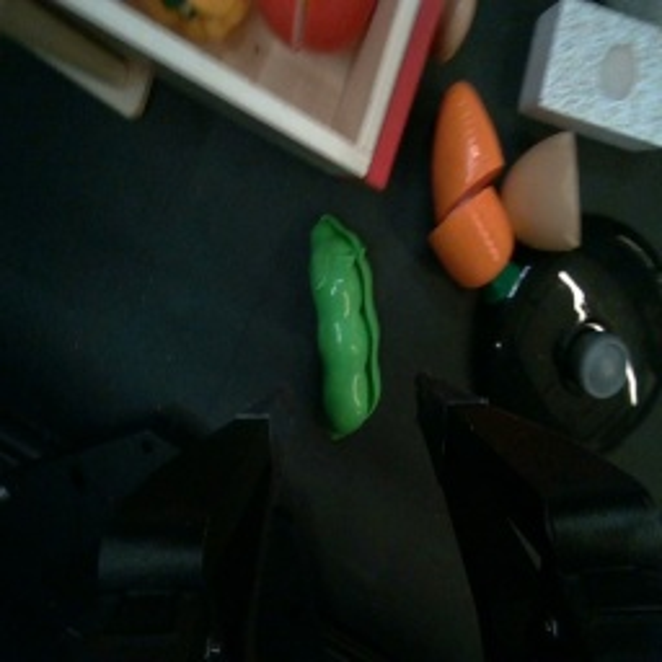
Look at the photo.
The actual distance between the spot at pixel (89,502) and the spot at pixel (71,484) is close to 1 cm.
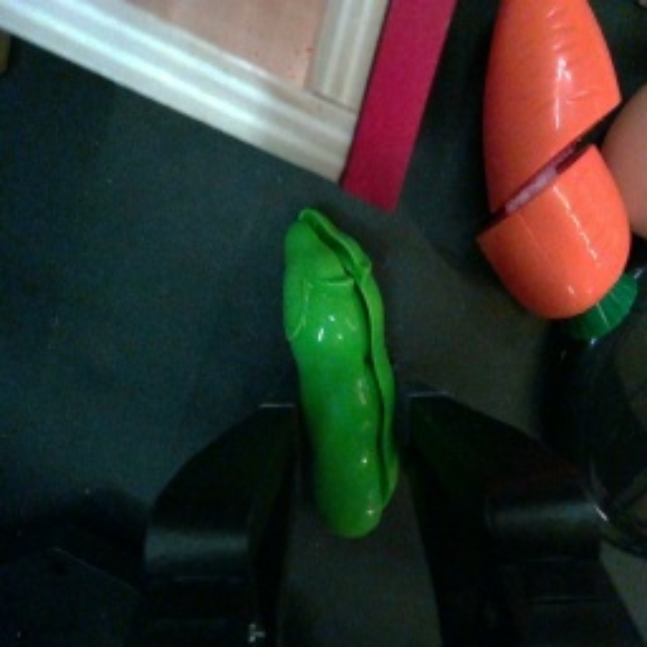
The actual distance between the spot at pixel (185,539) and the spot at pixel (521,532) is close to 6 cm.
